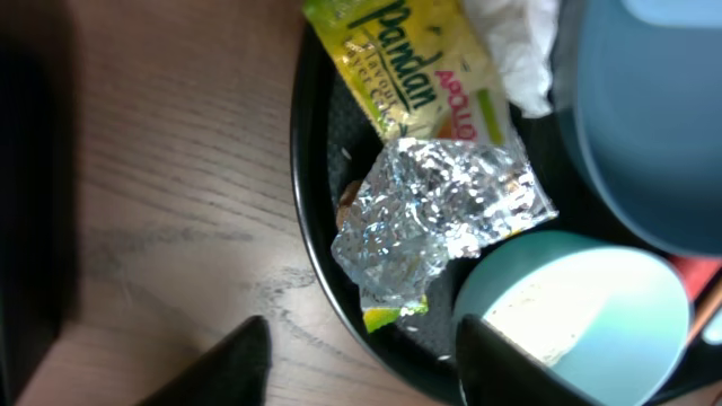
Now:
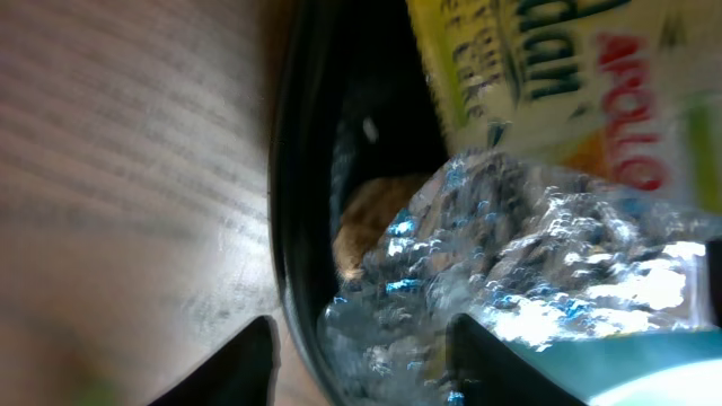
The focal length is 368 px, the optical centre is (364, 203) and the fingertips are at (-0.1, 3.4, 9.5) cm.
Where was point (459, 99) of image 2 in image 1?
[380, 117]
